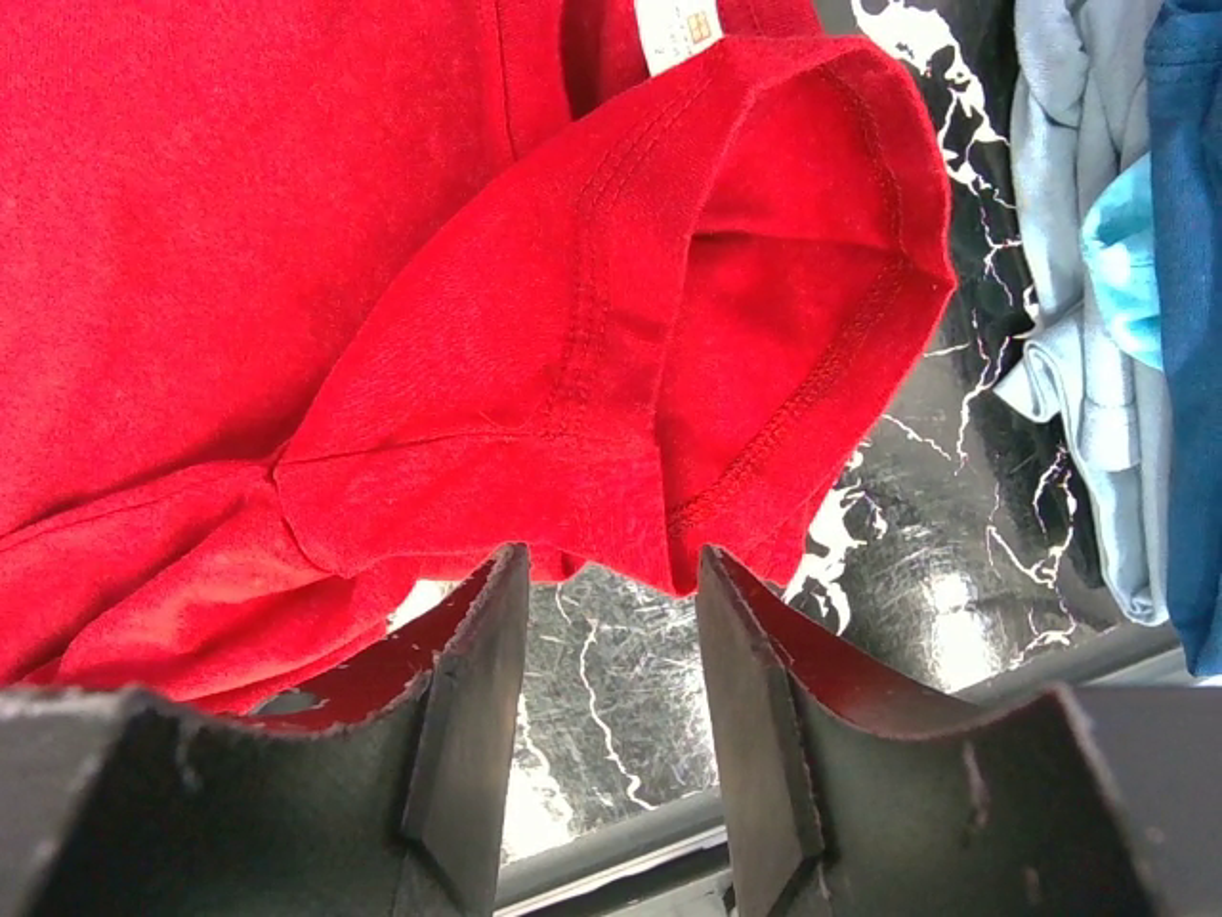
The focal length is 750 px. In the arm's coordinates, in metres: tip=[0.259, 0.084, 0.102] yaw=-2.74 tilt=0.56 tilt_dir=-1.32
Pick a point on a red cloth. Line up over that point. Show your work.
Red cloth: at (249, 214)
Spot straight below the gripper: (596, 492)
Offset right in the image ≈ -0.091 m
Offset up in the image ≈ 0.067 m
Image right, in the arm's axes = (cos(yaw), sin(yaw)) = (cos(-2.74), sin(-2.74)) = (-0.920, -0.391)
Image up, in the arm's axes = (-sin(yaw), cos(yaw)) = (0.391, -0.920)
Move = offset right × image right + offset up × image up = -0.091 × (-0.920, -0.391) + 0.067 × (0.391, -0.920) = (0.110, -0.026) m
Target = tip + move = (0.259, 0.084) + (0.110, -0.026) = (0.369, 0.058) m
Length of the move = √(0.110² + (-0.026)²) = 0.113 m
Lined up to begin with (within 0.02 m)? 0.113 ≥ 0.02, so no
